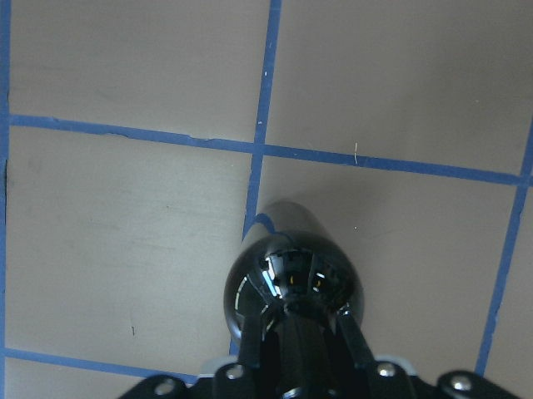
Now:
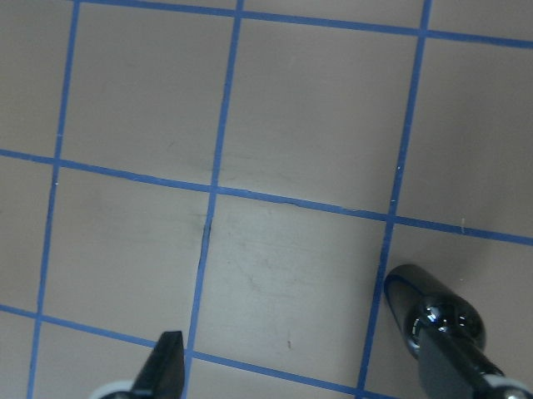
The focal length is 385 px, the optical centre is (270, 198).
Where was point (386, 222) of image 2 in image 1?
[251, 153]
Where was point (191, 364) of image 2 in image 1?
[5, 365]
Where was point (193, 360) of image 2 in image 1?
[6, 359]
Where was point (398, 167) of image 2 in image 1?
[264, 73]
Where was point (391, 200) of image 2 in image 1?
[257, 124]
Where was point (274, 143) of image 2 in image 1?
[84, 44]
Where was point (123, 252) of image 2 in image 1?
out of view
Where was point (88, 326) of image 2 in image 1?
out of view
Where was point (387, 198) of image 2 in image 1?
[251, 119]
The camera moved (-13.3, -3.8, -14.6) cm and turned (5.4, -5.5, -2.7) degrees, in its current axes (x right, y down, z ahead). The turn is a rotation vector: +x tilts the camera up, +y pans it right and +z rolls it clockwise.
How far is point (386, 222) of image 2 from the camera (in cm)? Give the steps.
Match in image 1: (251, 153)
Lens distortion: small
Without the rotation = (251, 153) rotated by (-5.4, 5.5, 2.7) degrees = (289, 190)
Disparity in x = 289 - 386 = -97 px
Pixels from centre = 289 - 270 = 19 px
Depth = (focal length * move right - pixels from centre * move ahead) / disparity = (385 * (-13.3) - 19 * (-14.6)) / (-97) = (-5120.5 - (-277.4)) / (-97) = -4843.1 / (-97) = 49.9 cm
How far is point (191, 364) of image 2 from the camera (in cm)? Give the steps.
Match in image 1: (5, 365)
Lens distortion: small
Without the rotation = (5, 365) rotated by (-5.4, 5.5, 2.7) degrees = (38, 386)
Disparity in x = 38 - 191 = -153 px
Pixels from centre = 38 - 270 = -232 px
Depth = (focal length * move right - pixels from centre * move ahead) / disparity = (385 * (-13.3) - (-232) * (-14.6)) / (-153) = (-5120.5 - 3387.2) / (-153) = -8507.7 / (-153) = 55.6 cm
